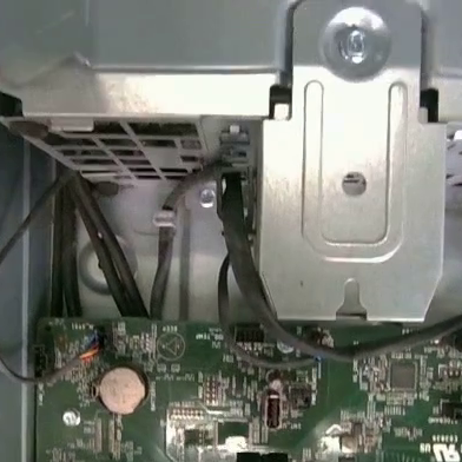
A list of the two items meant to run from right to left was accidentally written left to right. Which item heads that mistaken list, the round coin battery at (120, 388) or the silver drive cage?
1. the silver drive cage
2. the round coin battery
2

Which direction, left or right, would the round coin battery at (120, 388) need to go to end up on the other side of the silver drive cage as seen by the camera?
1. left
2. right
2

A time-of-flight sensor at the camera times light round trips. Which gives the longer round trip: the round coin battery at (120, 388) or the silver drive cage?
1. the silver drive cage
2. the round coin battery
2

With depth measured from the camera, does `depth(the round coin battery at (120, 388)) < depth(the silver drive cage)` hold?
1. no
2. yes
1

